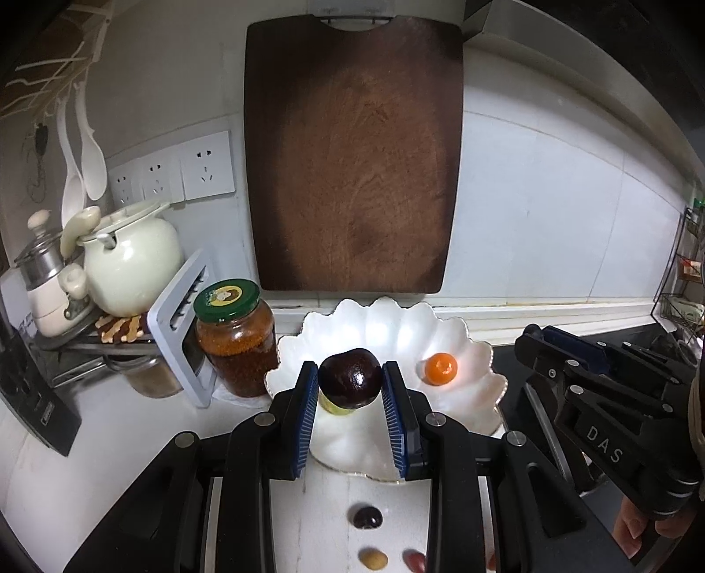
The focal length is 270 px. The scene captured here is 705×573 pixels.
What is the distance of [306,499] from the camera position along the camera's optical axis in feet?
0.744

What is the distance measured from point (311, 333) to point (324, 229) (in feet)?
0.467

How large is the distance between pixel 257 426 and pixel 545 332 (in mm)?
170

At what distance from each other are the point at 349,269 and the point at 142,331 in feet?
0.931

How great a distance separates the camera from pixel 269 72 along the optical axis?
0.735 feet

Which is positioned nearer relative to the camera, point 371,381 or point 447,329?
point 371,381

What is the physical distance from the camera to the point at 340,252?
35.5cm

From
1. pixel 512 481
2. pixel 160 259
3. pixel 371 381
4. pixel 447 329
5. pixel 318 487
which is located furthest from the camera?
pixel 447 329

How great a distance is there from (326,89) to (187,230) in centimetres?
28.8

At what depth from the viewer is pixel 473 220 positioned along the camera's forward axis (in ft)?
1.168

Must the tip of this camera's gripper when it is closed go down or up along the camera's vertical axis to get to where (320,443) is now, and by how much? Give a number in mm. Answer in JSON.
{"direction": "down", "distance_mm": 120}

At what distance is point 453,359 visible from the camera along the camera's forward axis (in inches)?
13.22

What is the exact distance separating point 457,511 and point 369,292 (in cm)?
38.6

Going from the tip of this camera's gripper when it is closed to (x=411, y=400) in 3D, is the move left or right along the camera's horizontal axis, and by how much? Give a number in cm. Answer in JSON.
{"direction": "right", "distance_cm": 2.2}

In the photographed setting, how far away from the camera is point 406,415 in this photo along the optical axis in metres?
0.077

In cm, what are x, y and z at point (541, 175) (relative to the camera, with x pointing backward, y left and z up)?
(-30.6, -29.4, 19.0)

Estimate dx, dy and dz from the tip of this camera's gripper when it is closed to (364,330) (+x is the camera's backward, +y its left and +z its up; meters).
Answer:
(-0.280, -0.023, -0.013)

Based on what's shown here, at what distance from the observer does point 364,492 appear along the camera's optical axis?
0.769ft

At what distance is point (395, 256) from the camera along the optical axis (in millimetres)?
355

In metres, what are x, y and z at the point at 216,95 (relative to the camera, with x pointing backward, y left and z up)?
(-0.252, 0.176, 0.270)

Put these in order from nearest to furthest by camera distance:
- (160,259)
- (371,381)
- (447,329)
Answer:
1. (371,381)
2. (160,259)
3. (447,329)

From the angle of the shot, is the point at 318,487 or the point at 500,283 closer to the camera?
the point at 318,487

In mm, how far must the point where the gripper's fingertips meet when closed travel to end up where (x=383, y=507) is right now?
204

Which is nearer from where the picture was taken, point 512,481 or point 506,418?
point 512,481

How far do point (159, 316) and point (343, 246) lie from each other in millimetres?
239

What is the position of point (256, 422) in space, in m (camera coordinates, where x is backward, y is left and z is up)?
(-0.071, 0.028, -0.037)

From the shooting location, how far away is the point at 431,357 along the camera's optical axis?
1.141 feet
